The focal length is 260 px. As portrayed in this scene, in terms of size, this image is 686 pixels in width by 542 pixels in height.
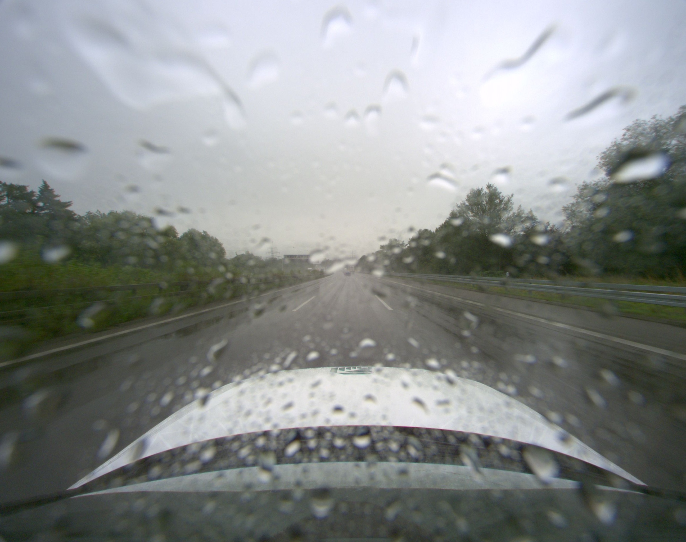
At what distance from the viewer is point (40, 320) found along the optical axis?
19.5 ft

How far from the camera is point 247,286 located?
17714 mm

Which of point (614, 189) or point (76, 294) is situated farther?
point (614, 189)

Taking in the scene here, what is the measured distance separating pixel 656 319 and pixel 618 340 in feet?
11.3

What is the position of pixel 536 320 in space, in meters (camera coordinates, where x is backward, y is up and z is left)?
(-7.50, -1.46, -5.52)

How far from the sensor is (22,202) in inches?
1640

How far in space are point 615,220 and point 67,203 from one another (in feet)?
235

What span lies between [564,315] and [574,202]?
68.3ft

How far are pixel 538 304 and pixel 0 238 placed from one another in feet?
194

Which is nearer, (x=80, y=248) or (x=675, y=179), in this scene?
(x=675, y=179)

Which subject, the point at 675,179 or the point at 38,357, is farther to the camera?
the point at 675,179

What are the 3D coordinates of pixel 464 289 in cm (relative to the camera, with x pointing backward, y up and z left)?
(-1832, -138, -834)

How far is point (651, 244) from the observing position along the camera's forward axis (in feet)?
58.0

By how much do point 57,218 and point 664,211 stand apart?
73712mm

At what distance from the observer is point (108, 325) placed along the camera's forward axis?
754 cm

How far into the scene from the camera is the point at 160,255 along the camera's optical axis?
48489 millimetres

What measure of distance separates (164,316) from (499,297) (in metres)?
14.8

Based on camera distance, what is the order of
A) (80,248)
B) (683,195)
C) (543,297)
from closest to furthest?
(543,297) < (683,195) < (80,248)

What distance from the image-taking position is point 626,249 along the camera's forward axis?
1787cm

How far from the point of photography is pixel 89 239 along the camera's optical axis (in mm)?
49470

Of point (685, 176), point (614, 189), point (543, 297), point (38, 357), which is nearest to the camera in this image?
point (38, 357)

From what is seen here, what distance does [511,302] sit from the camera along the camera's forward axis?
454 inches

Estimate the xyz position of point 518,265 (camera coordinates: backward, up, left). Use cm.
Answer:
(-3335, 45, -2219)
